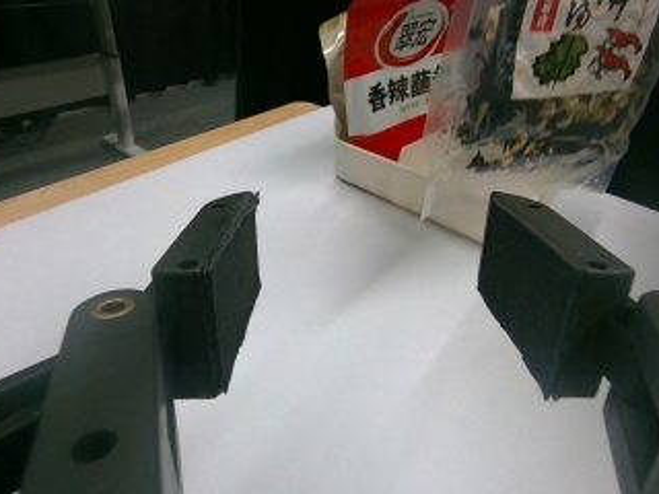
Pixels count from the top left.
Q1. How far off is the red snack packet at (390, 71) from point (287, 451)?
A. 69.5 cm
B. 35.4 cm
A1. B

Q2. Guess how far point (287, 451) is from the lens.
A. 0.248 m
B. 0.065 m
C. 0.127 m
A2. A

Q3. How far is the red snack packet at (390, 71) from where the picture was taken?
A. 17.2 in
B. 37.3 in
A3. A

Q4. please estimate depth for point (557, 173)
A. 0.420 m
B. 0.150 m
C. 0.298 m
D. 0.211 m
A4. C

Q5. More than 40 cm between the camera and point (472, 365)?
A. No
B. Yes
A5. A

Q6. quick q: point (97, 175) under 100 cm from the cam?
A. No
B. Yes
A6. B

